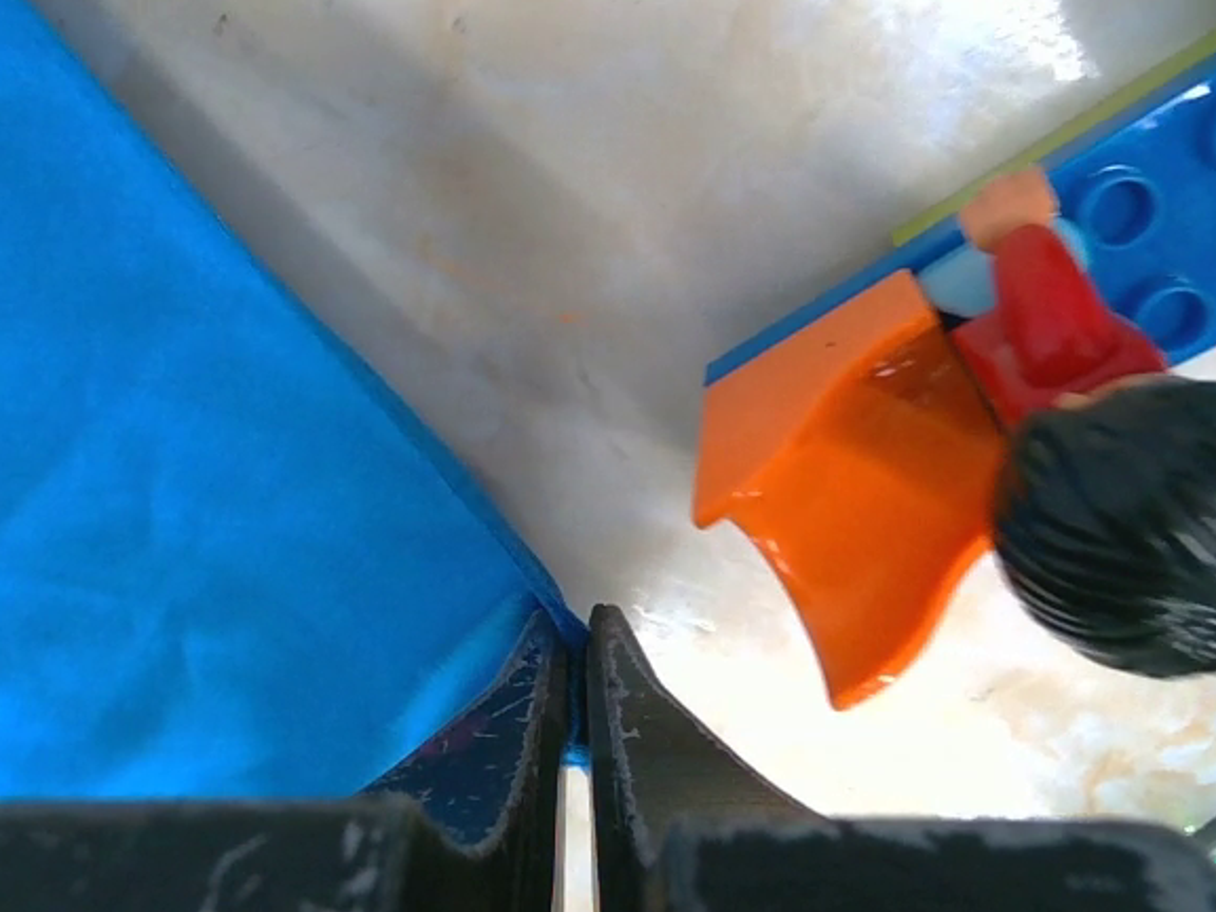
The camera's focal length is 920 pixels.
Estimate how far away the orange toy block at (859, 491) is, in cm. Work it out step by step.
True size ≈ 3.9 cm
Edges: (773, 348), (938, 621)
Size in the image = √((938 − 773)² + (621 − 348)²) = 319 px
Distance from the camera = focal length × true size / size in the image = 920 × 3.9 / 319 = 11.2 cm
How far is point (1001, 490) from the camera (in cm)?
7.6
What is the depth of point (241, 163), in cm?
14.6
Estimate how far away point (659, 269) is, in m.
0.144
